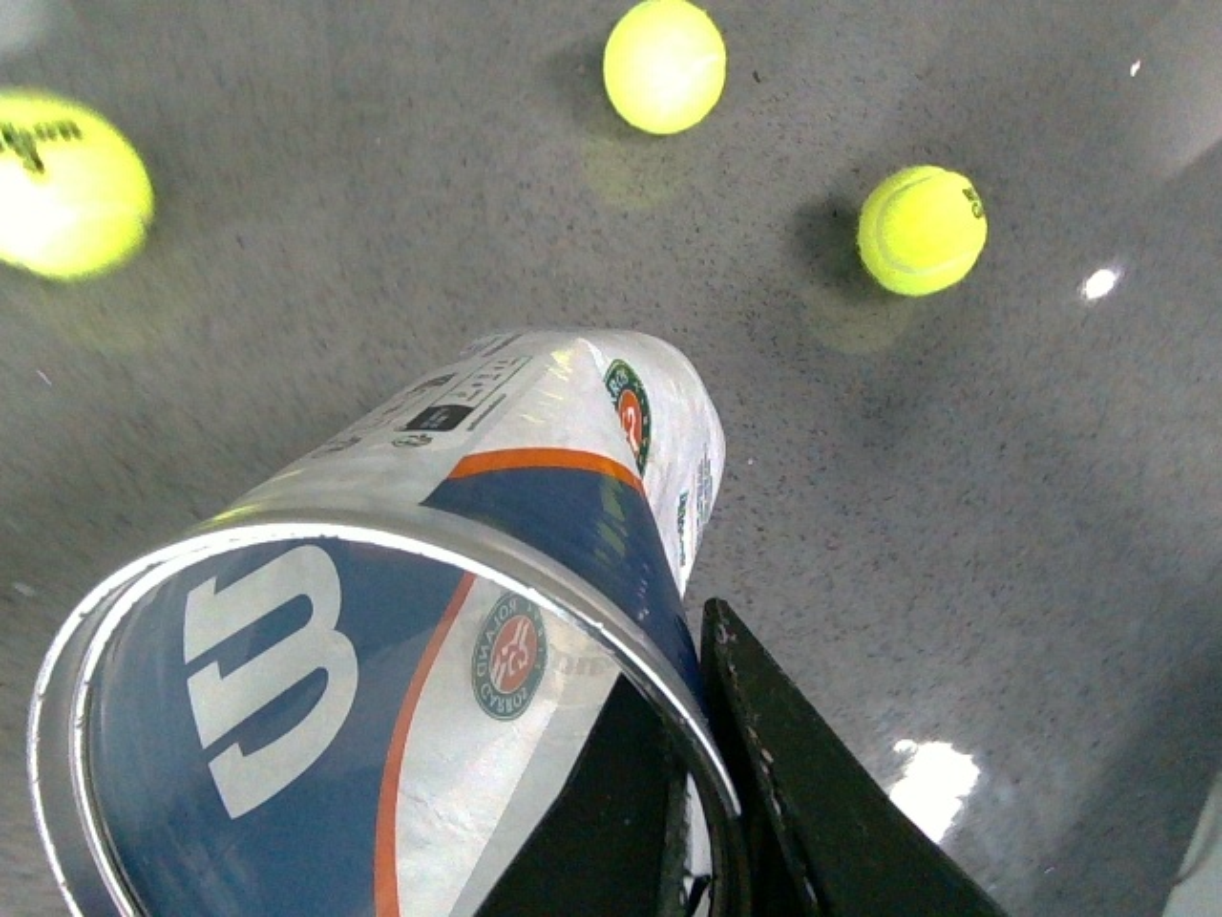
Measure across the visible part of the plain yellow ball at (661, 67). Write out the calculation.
Real size ≈ 6.5 cm
Endpoints: (604, 67), (724, 67)
Size in the image = 724 - 604 = 120 px
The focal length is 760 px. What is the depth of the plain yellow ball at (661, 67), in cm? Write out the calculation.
Depth = focal length · real size / size in the image = 760 · 6.5 / 120 = 41.2 cm
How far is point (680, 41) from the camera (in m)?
0.394
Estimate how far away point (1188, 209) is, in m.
0.557
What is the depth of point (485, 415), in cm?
10.6
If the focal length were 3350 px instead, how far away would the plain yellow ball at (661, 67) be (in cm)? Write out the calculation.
Depth = focal length · real size / size in the image = 3350 · 6.5 / 120 = 181.5 cm
